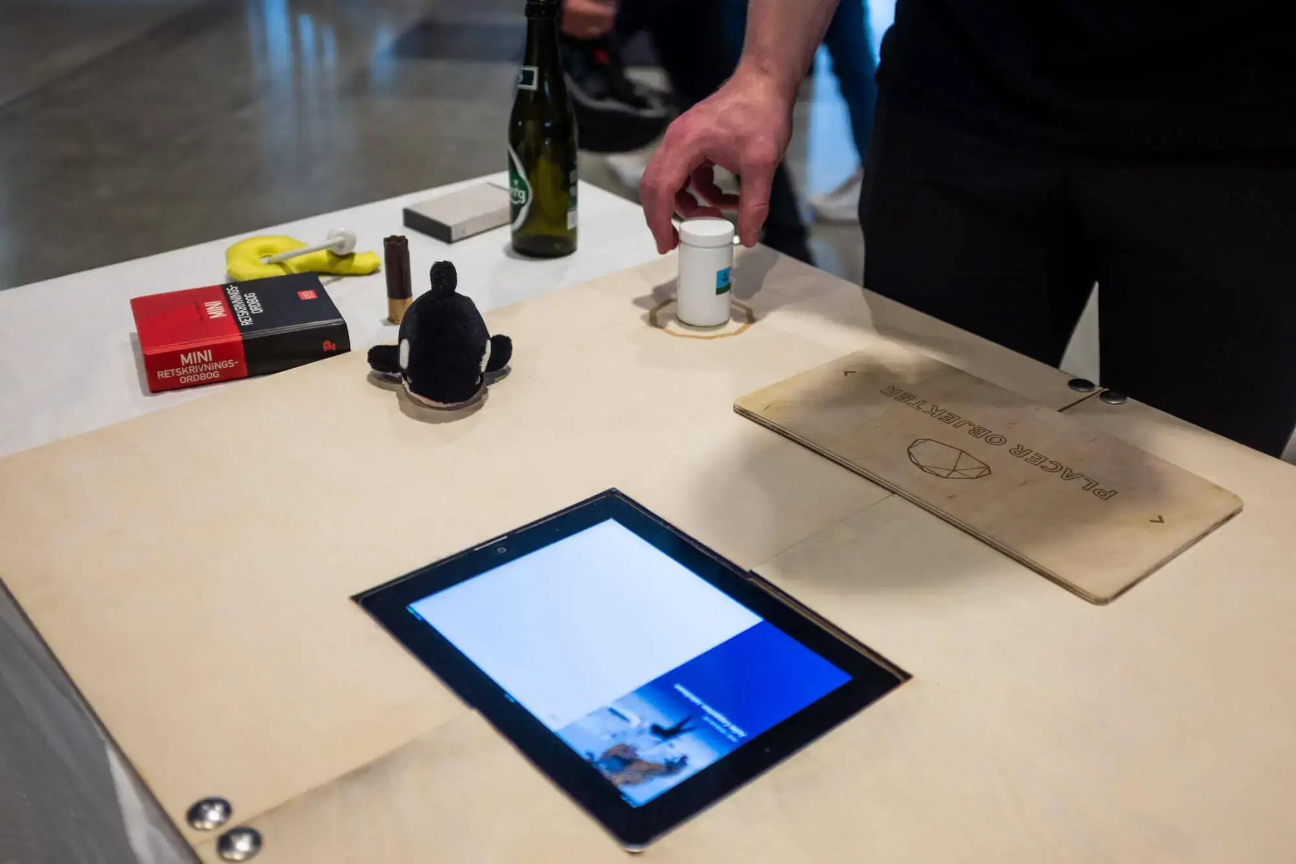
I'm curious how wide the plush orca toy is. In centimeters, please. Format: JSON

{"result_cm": 8.0}

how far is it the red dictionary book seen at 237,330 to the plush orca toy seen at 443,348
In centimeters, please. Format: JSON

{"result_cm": 13.9}

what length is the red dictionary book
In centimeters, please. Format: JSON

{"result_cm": 11.6}

